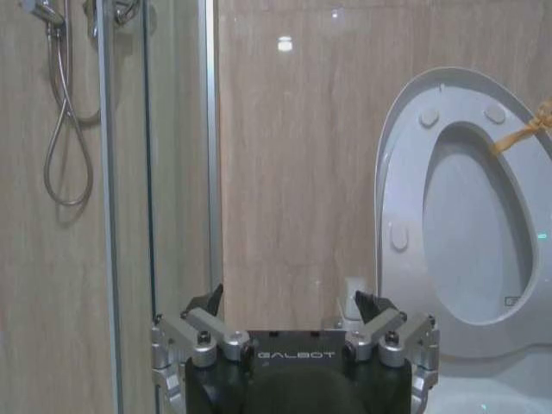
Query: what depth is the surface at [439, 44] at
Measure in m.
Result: 0.835 meters from the camera.
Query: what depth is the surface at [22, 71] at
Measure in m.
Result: 0.916 meters from the camera.
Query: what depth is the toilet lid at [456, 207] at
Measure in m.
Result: 0.593 meters from the camera.
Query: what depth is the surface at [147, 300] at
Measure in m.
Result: 0.483 meters from the camera.
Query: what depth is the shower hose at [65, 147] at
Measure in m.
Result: 0.909 meters from the camera.
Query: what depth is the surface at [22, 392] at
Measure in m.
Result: 0.931 meters from the camera.
